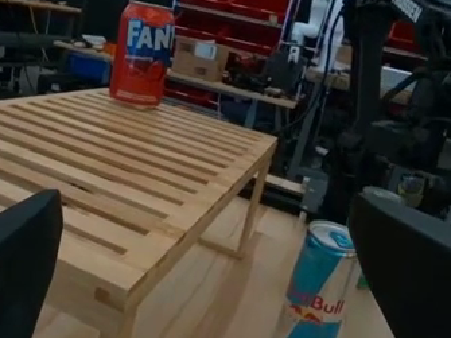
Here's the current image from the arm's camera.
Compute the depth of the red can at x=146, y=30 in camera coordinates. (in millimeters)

498 mm, roughly.

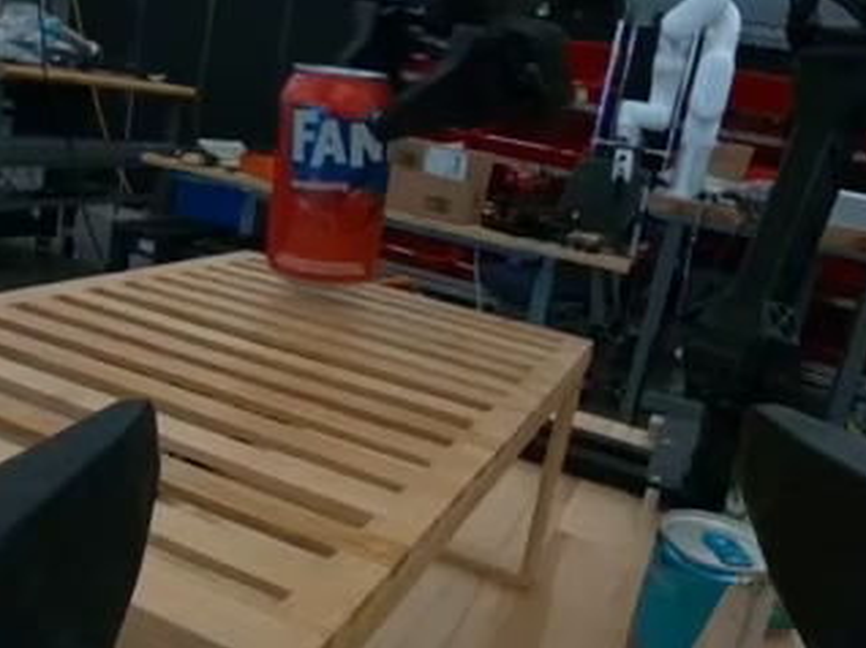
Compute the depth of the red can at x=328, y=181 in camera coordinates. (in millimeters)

502 mm, roughly.

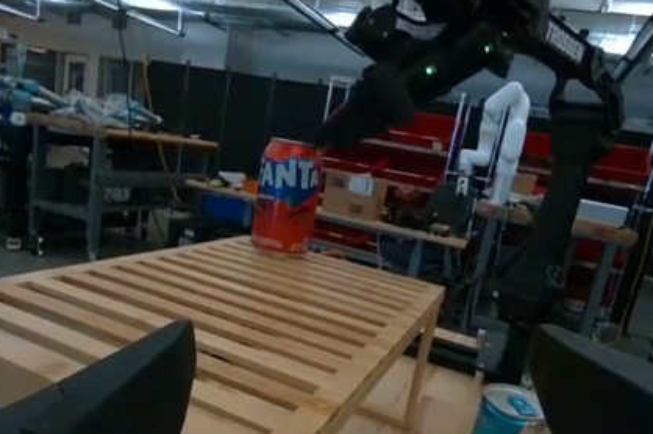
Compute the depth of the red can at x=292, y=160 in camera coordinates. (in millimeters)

509 mm, roughly.

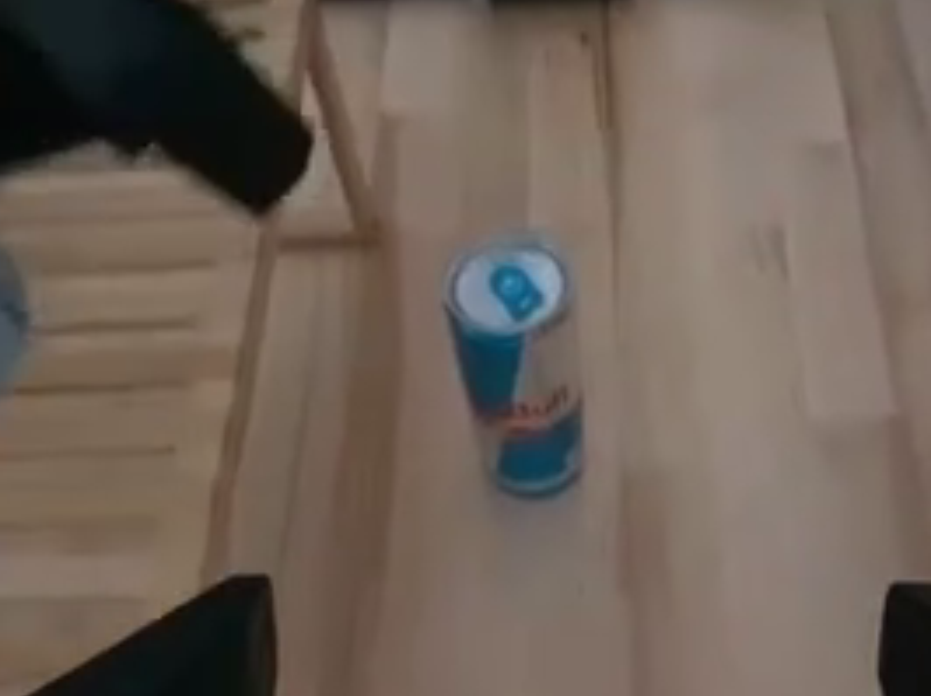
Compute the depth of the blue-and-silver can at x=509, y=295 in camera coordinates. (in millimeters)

446 mm, roughly.

